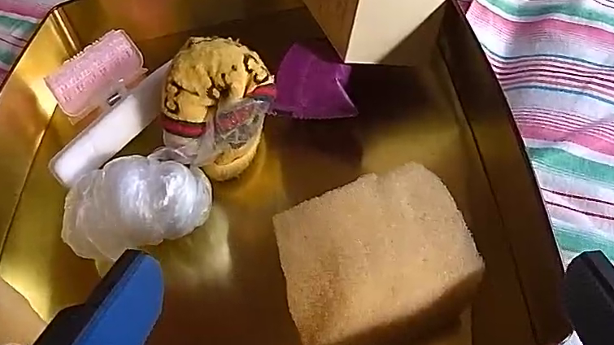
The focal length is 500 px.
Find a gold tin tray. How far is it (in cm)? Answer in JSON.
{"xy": [516, 157], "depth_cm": 18.4}
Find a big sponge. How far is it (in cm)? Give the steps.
Location: (377, 255)
Edge pixels: (287, 304), (467, 226)
Size in the image = sqrt((467 - 287)^2 + (304 - 226)^2) = 196 px
Actual size ≈ 6.7 cm
Distance from the camera = focal length * actual size / size in the image = 500 * 6.7 / 196 = 17.1 cm
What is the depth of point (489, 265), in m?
0.203
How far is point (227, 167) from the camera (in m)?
0.240
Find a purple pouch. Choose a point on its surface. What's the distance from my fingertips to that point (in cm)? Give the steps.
Where the fingertips would meet: pixel (365, 247), depth ≈ 12.9 cm
Purple pouch: pixel (315, 80), depth ≈ 25.6 cm
Ahead = object depth - fingertip depth = 25.6 - 12.9 = 12.7 cm
Right of the fingertips ≈ -2.5 cm
Down from the fingertips ≈ -5.1 cm
Total distance = sqrt(ahead^2 + right^2 + down^2) = sqrt(12.7^2 + (-2.5)^2 + (-5.1)^2) = 13.9 cm
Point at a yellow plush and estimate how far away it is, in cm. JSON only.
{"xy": [215, 104], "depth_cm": 21.8}
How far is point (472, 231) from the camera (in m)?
0.216
